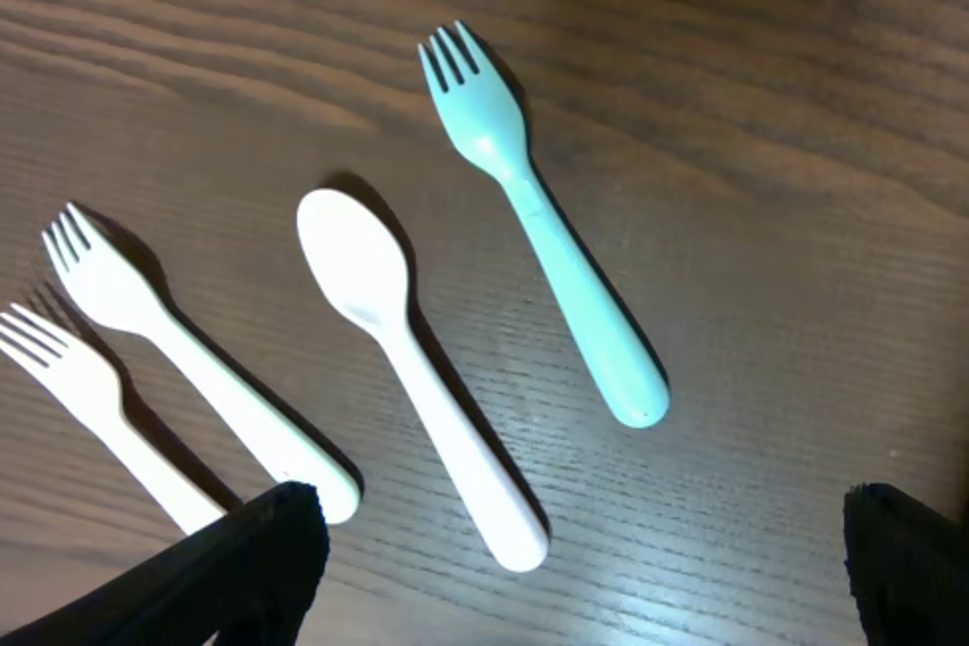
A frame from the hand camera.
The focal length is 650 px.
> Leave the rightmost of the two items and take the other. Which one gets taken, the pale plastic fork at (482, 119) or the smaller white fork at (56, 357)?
the smaller white fork
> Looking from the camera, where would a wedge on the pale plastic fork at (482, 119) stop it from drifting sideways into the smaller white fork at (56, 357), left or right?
left
